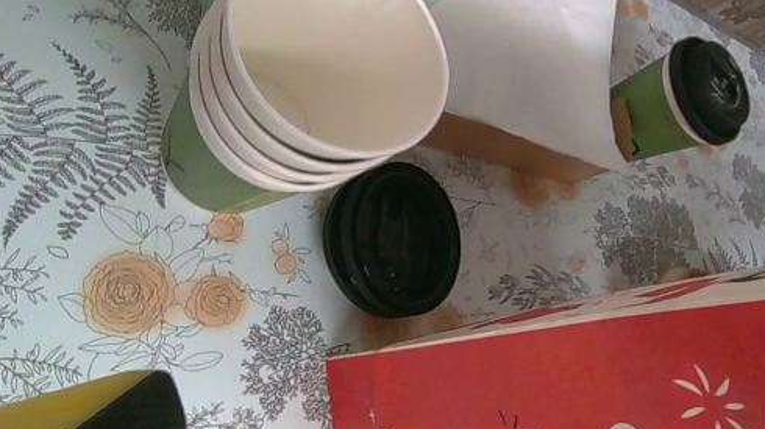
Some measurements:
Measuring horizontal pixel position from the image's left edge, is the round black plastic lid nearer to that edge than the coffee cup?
Yes
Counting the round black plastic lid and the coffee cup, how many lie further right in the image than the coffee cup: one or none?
None
